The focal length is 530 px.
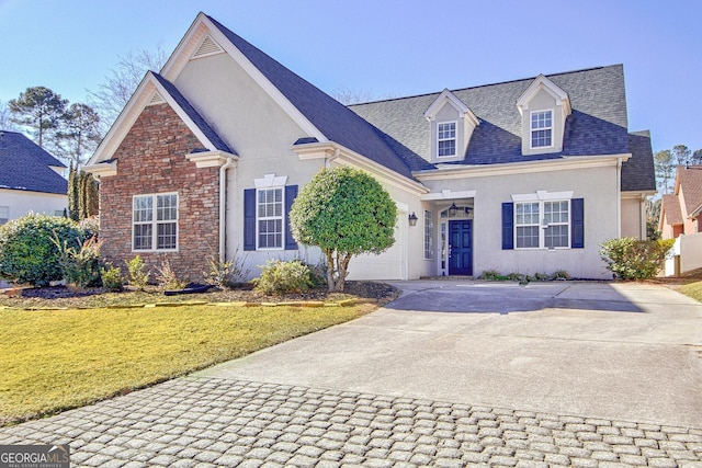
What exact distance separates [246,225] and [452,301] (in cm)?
599

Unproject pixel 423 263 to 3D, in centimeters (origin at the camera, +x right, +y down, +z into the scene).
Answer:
(248, 101, 1802)

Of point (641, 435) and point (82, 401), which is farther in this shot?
point (82, 401)

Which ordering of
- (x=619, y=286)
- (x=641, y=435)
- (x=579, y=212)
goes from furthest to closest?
(x=579, y=212)
(x=619, y=286)
(x=641, y=435)

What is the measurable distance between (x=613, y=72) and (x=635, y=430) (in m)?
17.8

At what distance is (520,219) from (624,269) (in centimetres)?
336

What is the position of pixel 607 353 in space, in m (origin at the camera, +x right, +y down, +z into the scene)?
(2.90, 1.35, 6.00)

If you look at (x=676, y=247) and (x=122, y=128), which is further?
(x=676, y=247)

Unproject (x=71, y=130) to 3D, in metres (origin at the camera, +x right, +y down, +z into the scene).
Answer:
(-21.37, -7.89, 40.56)

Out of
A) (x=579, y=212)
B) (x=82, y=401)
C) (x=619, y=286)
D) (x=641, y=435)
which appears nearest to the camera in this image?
(x=641, y=435)

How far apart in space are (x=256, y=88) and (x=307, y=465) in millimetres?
11967

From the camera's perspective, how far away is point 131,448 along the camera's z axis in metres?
3.78

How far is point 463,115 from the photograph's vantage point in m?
17.7

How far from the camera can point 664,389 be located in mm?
4680

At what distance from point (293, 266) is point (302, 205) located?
1.34 meters

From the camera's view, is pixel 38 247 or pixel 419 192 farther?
pixel 419 192

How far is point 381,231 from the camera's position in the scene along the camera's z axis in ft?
36.3

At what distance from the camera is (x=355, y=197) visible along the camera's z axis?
35.4 ft

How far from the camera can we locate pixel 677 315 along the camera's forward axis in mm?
8344

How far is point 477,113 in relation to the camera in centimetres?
1936

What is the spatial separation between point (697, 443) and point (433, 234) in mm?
15568

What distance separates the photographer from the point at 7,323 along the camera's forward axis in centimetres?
923

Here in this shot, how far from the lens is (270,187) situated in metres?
13.4
